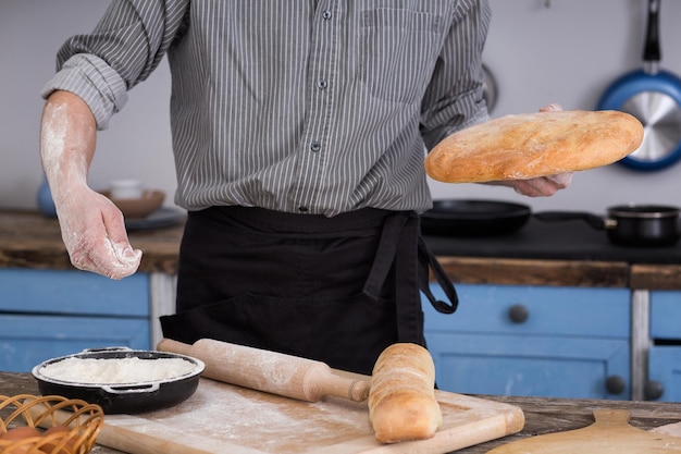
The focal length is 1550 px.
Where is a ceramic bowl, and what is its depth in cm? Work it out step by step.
Position in the image: (139, 204)
Edges: (116, 206), (164, 198)
Span in pixels = √((164 − 116)² + (206 − 198)²) = 49 px
Physical span ≈ 10.9 cm
Depth = focal length × physical span ÷ span in pixels = 1550 × 10.9 ÷ 49 = 344.8 cm
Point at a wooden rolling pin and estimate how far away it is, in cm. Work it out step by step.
Position in the image: (270, 371)
Edges: (159, 345), (368, 393)
Span in pixels = √((368 − 159)² + (393 − 345)²) = 214 px
Physical span ≈ 28.2 cm
Depth = focal length × physical span ÷ span in pixels = 1550 × 28.2 ÷ 214 = 204.3 cm
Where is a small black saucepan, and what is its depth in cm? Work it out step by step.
Position in the image: (629, 223)
Edges: (534, 215), (678, 228)
Span in pixels = √((678 − 534)² + (228 − 215)²) = 145 px
Physical span ≈ 28.6 cm
Depth = focal length × physical span ÷ span in pixels = 1550 × 28.6 ÷ 145 = 305.7 cm
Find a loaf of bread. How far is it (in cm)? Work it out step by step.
Position in the image: (534, 145)
Edges: (425, 162), (641, 130)
Span in pixels = √((641 − 425)² + (162 − 130)²) = 218 px
Physical span ≈ 28.8 cm
Depth = focal length × physical span ÷ span in pixels = 1550 × 28.8 ÷ 218 = 204.8 cm
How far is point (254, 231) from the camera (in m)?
2.339
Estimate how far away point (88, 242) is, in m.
1.951
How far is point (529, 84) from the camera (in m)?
3.548
